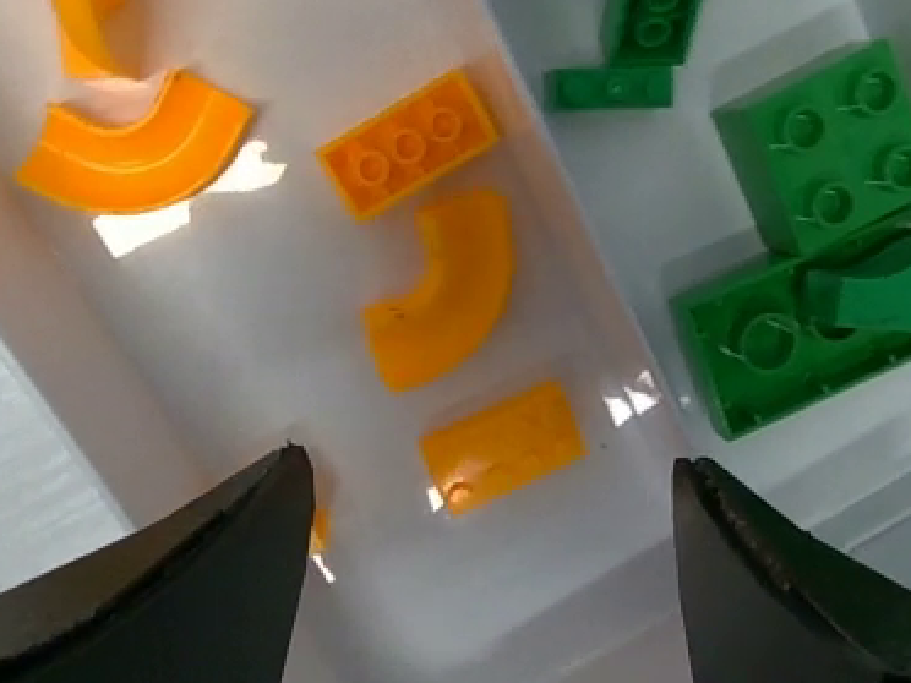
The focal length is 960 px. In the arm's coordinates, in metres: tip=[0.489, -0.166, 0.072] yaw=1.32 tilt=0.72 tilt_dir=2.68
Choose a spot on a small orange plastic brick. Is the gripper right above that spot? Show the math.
Small orange plastic brick: pixel (442, 126)
Spot straight below the gripper: (456, 396)
Error right in the picture ≈ -0.004 m
Error up in the picture ≈ 0.055 m
Picture right, in the arm's axes = (cos(yaw), sin(yaw)) = (cos(1.32), sin(1.32)) = (0.248, 0.969)
Picture up, in the arm's axes = (-sin(yaw), cos(yaw)) = (-0.969, 0.248)
Move = error right * picture right + error up * picture up = -0.004 * (0.248, 0.969) + 0.055 * (-0.969, 0.248) = (-0.054, 0.010) m
New position = tip + move = (0.489, -0.166) + (-0.054, 0.010) = (0.435, -0.156) m
Length of the move = sqrt((-0.054)^2 + 0.010^2) = 0.055 m
Lined up (within 0.02 m)? 0.055 >= 0.02, so no
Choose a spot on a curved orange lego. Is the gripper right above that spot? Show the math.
Curved orange lego: pixel (424, 329)
Spot straight below the gripper: (456, 396)
Error right in the picture ≈ -0.007 m
Error up in the picture ≈ 0.015 m
Picture right, in the arm's axes = (cos(yaw), sin(yaw)) = (cos(1.32), sin(1.32)) = (0.248, 0.969)
Picture up, in the arm's axes = (-sin(yaw), cos(yaw)) = (-0.969, 0.248)
Move = error right * picture right + error up * picture up = -0.007 * (0.248, 0.969) + 0.015 * (-0.969, 0.248) = (-0.016, -0.003) m
New position = tip + move = (0.489, -0.166) + (-0.016, -0.003) = (0.473, -0.169) m
Length of the move = sqrt((-0.016)^2 + (-0.003)^2) = 0.016 m
Lined up (within 0.02 m)? 0.016 < 0.02, so yes
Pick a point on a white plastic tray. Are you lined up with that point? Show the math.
White plastic tray: pixel (486, 659)
Spot straight below the gripper: (456, 396)
Error right in the picture ≈ 0.007 m
Error up in the picture ≈ -0.063 m
Picture right, in the arm's axes = (cos(yaw), sin(yaw)) = (cos(1.32), sin(1.32)) = (0.248, 0.969)
Picture up, in the arm's axes = (-sin(yaw), cos(yaw)) = (-0.969, 0.248)
Move = error right * picture right + error up * picture up = 0.007 * (0.248, 0.969) + (-0.063) * (-0.969, 0.248) = (0.063, -0.009) m
New position = tip + move = (0.489, -0.166) + (0.063, -0.009) = (0.552, -0.175) m
Length of the move = sqrt(0.063^2 + (-0.009)^2) = 0.064 m
Lined up (within 0.02 m)? 0.064 >= 0.02, so no
